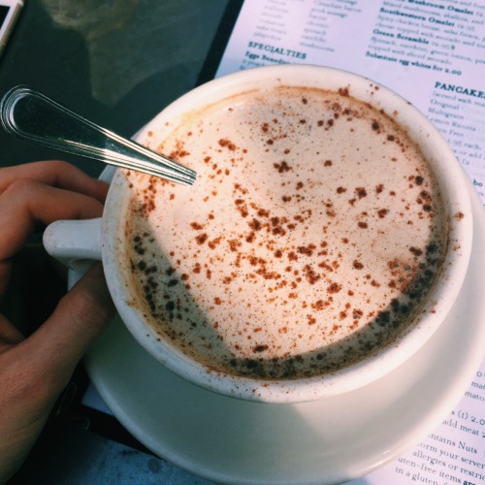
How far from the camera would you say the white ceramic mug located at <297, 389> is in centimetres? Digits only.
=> 21.0
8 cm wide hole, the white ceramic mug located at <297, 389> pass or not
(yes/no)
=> No
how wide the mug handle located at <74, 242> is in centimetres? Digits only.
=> 1.5
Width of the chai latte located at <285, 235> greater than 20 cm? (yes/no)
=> No
